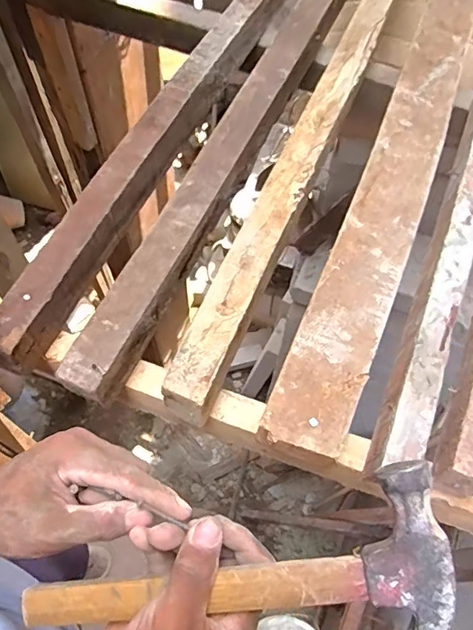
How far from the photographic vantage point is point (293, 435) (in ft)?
1.36

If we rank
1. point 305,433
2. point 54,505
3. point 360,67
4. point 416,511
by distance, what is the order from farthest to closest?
point 360,67, point 305,433, point 54,505, point 416,511

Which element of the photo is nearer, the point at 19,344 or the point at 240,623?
the point at 240,623

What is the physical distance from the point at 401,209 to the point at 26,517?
47.8cm

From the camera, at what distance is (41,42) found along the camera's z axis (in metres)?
1.00

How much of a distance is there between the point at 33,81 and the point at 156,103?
1116mm

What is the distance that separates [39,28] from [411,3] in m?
0.69

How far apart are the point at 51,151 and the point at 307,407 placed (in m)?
1.63

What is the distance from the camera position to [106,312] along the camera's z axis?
1.475ft

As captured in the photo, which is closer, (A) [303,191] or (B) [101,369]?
(B) [101,369]

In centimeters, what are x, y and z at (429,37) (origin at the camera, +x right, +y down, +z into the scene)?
(26.7, -38.0, 72.8)

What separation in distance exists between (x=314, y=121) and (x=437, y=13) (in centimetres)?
31.9

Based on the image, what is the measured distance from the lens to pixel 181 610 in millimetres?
261

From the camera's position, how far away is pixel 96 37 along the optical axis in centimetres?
105.3

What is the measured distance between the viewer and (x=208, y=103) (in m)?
0.68

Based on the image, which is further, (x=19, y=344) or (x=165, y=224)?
(x=165, y=224)

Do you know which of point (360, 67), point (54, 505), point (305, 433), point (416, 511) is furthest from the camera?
point (360, 67)

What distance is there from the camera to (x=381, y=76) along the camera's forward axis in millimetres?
770

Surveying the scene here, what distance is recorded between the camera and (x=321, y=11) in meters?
0.72

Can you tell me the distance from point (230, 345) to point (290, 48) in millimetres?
445

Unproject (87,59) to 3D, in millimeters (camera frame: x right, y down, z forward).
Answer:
(-313, -527, 1074)

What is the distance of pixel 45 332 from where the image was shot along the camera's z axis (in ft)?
1.56

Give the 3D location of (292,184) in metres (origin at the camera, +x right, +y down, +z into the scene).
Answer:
(0.060, -0.139, 0.549)
